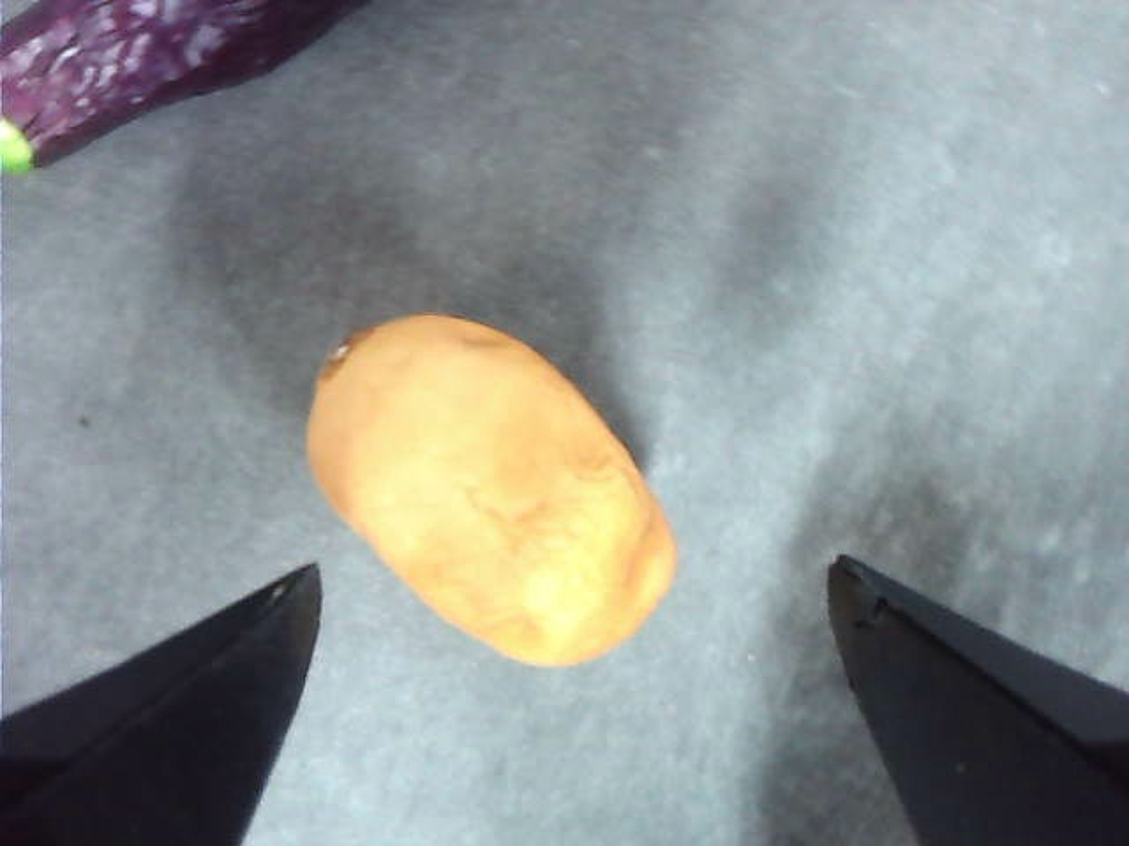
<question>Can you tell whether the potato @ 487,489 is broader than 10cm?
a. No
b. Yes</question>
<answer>a</answer>
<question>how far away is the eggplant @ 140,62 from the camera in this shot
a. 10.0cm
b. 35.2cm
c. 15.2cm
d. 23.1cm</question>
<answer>c</answer>
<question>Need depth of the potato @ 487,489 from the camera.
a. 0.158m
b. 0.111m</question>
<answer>a</answer>
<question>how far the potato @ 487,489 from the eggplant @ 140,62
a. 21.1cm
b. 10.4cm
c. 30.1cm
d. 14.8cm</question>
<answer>b</answer>
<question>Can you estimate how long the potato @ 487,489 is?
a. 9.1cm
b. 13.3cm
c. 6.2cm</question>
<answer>a</answer>
